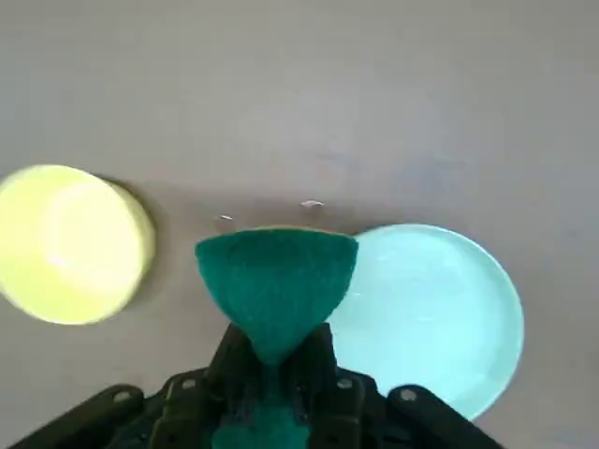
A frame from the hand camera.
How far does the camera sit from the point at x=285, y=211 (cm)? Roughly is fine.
30 cm
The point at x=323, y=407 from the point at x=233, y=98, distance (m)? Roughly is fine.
0.25 m
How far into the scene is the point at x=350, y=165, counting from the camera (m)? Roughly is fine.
0.29 m
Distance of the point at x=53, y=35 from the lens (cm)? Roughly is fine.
28 cm
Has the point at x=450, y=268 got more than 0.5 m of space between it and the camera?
nope
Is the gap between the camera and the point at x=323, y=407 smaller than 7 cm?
nope
